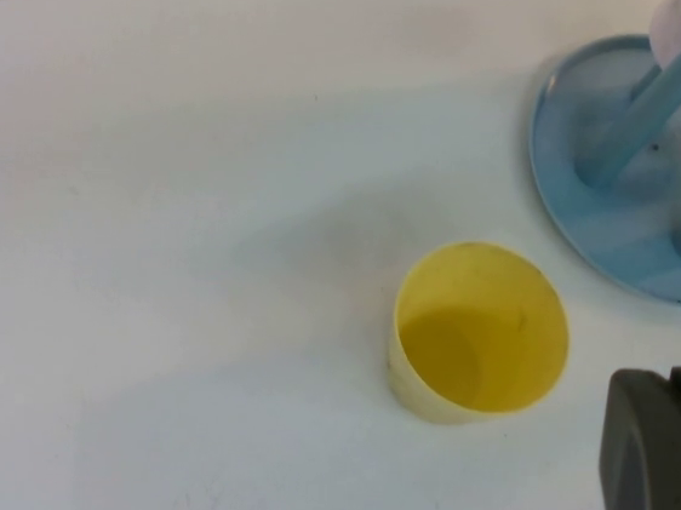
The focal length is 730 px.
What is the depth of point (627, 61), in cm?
51.1
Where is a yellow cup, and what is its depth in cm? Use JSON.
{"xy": [478, 347], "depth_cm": 40.0}
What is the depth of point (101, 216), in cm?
41.8
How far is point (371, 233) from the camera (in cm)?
43.5
